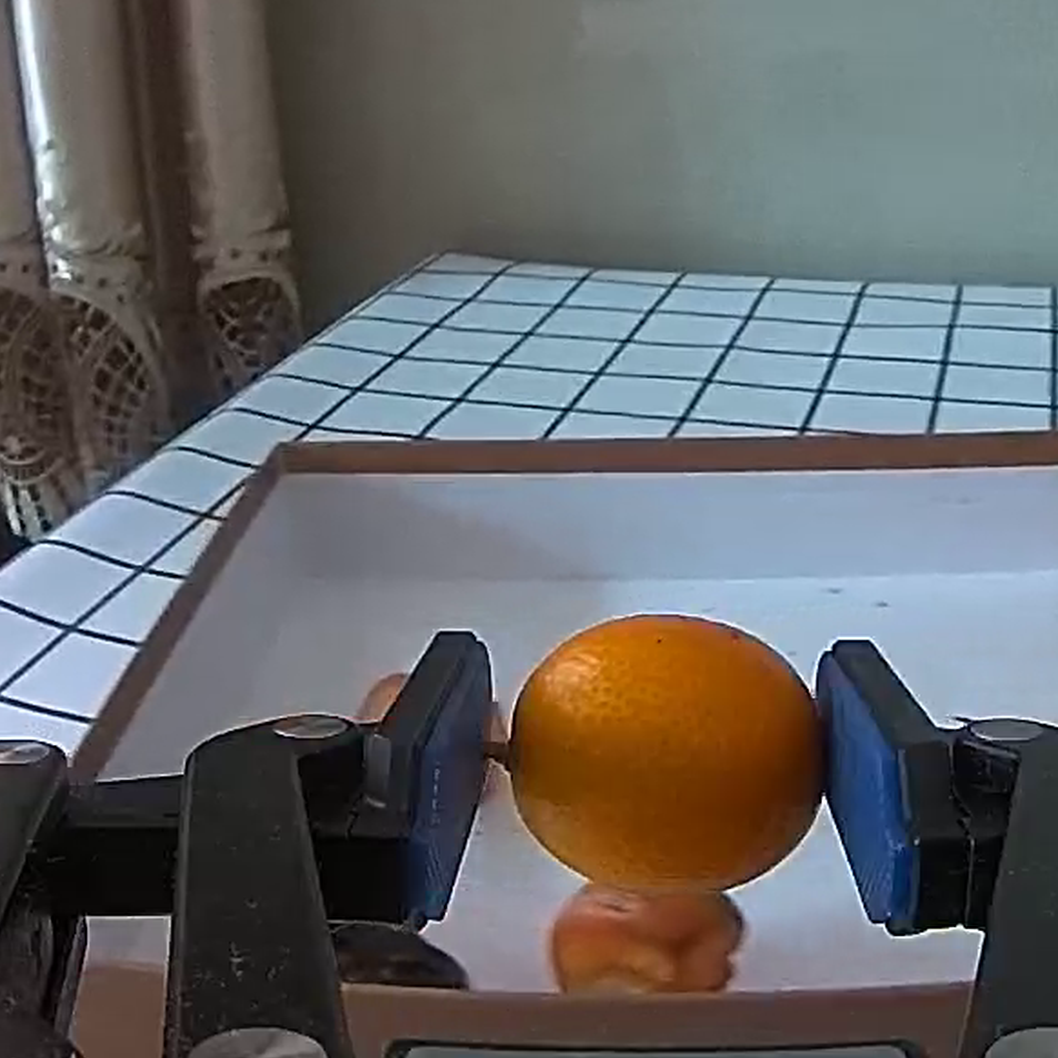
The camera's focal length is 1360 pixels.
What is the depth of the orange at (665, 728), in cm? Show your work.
Physical size ~ 2.9 cm
Edge pixels: (665, 615), (665, 891)
Size in the image = 891 - 615 = 276 px
Depth = focal length * physical size / size in the image = 1360 * 2.9 / 276 = 14.3 cm
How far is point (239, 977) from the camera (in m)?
0.07
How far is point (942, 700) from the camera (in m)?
0.34
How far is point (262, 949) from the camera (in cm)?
7.1
